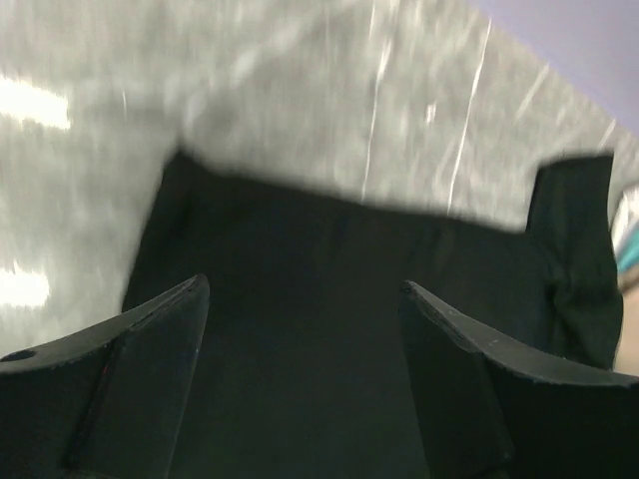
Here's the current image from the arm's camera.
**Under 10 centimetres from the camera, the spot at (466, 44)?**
no

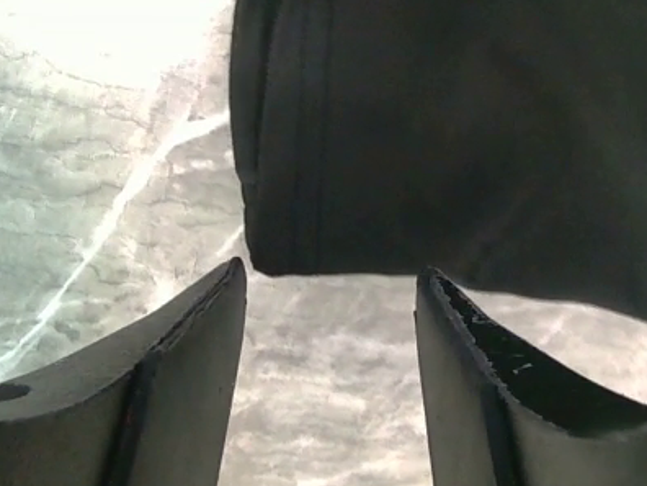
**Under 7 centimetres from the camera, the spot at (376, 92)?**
no

